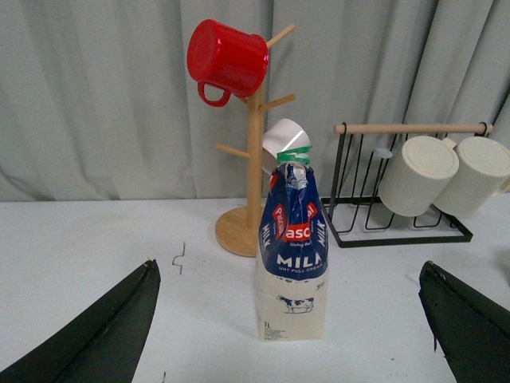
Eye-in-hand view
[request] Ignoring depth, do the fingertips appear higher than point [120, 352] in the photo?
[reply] yes
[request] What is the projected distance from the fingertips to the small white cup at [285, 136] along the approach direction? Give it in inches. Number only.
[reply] 14.6
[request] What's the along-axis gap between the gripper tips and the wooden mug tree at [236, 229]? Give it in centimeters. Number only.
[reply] 34.4
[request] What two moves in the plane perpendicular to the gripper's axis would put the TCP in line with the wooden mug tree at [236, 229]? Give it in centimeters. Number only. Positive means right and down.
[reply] (-3.9, +23.5)
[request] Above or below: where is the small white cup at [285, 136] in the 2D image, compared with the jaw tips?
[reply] above
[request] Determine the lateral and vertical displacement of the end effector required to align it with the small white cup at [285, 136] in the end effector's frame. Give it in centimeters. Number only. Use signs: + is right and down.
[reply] (+3.7, +8.7)
